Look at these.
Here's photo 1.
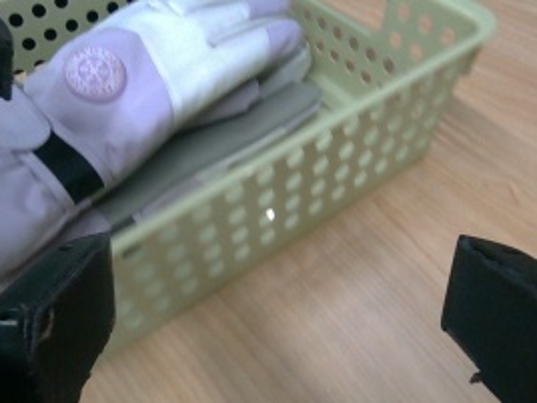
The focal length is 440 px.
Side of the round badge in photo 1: left.
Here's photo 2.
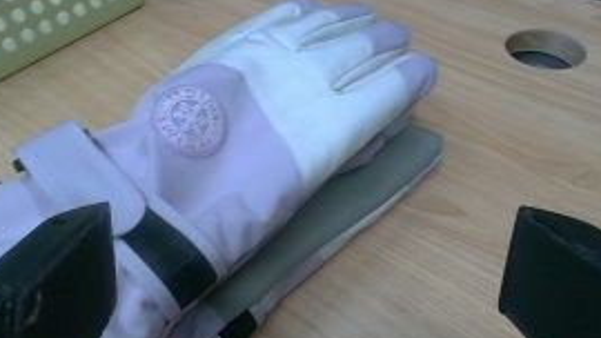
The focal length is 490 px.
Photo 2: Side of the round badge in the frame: left.
